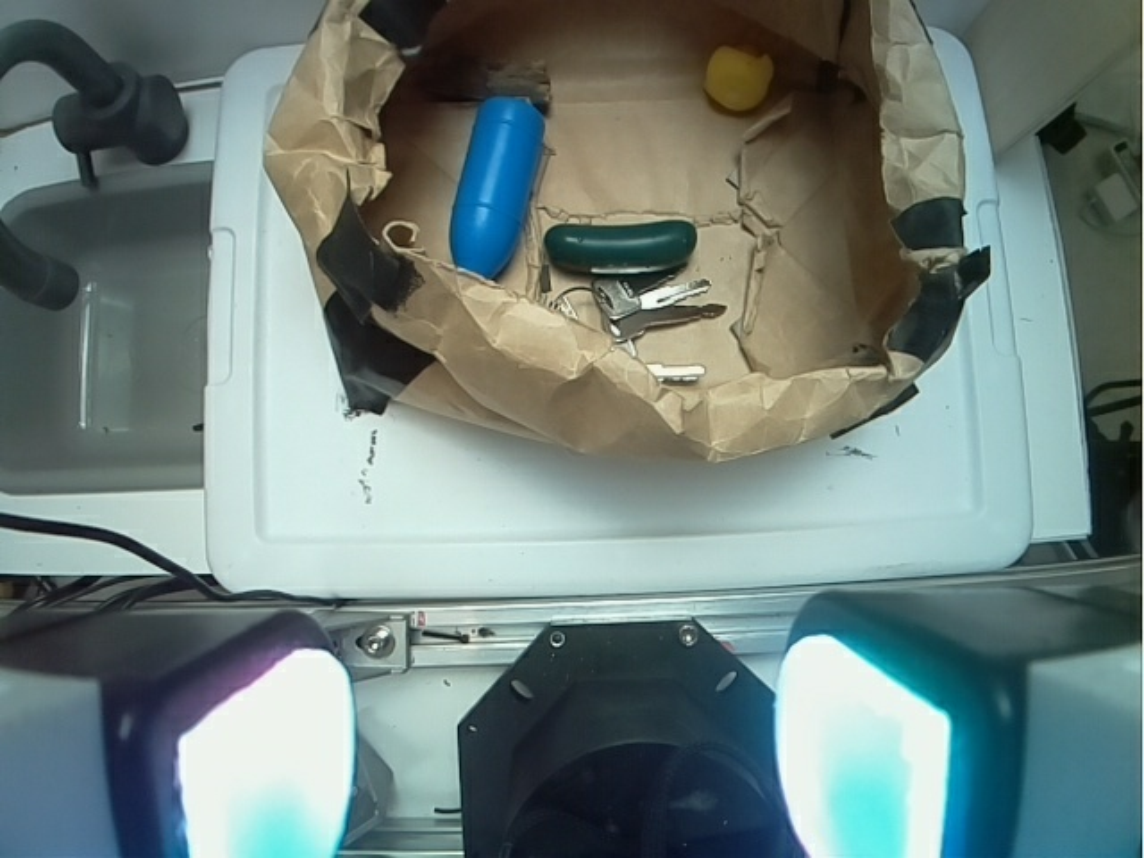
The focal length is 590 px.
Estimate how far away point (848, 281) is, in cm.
28.7
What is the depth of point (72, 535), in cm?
28.9
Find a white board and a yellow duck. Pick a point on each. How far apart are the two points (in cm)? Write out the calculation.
White board: at (590, 510), depth ≈ 28.2 cm
Yellow duck: at (737, 79), depth ≈ 28.0 cm
Gap in the image plane ≈ 22.3 cm
Depth gap = 28.2 − 28.0 = 0.2 cm
Total distance = √(gap in the image plane² + depth gap²) = √(22.3² + 0.2²) = 22.3 cm
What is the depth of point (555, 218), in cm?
29.8
